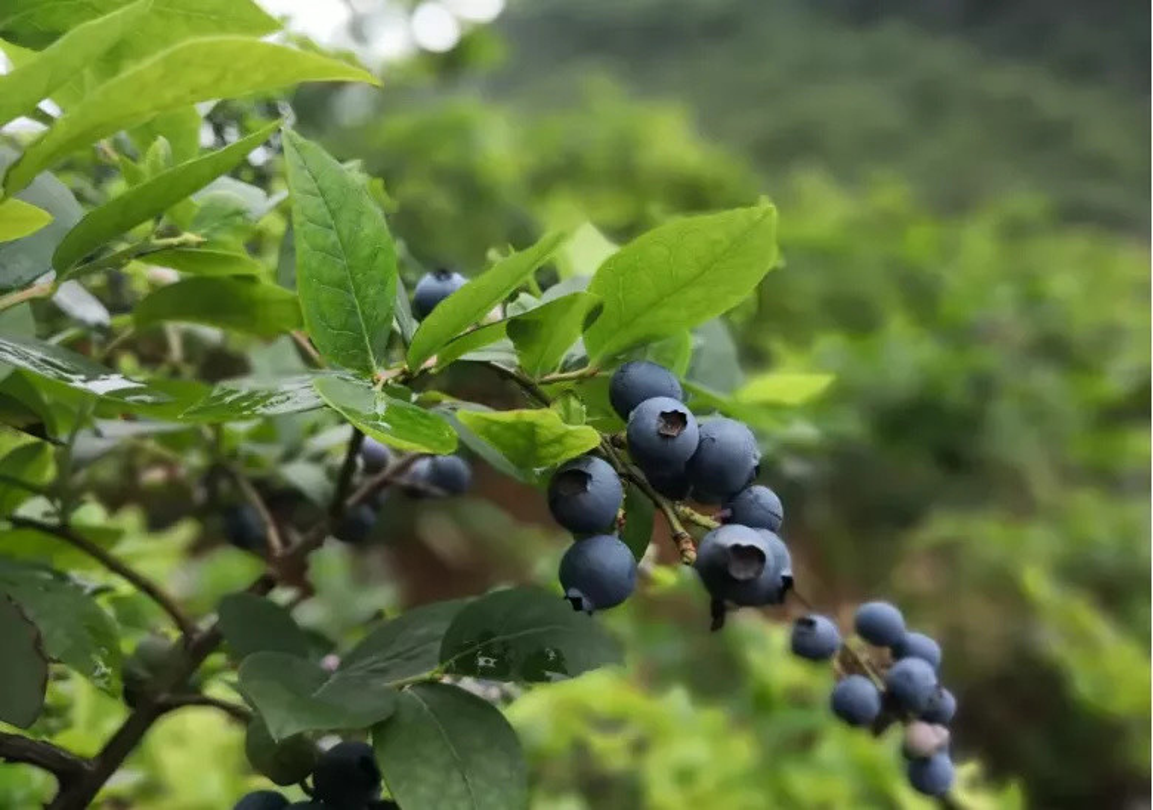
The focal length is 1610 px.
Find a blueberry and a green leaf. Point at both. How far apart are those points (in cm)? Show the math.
Blueberry: pixel (744, 566), depth ≈ 29.7 cm
Green leaf: pixel (340, 257), depth ≈ 29.7 cm
Offset across the image ≈ 9.4 cm
Depth offset = 29.7 - 29.7 = 0.0 cm
Straight-line distance = √(offset across the image² + depth offset²) = √(9.4² + 0.0²) = 9.4 cm
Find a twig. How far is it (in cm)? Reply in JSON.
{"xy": [111, 566], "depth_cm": 39.7}
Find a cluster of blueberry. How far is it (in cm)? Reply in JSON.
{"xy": [673, 476], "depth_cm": 30.5}
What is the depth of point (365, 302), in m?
0.302
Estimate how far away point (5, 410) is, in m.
0.345
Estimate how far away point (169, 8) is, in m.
0.303
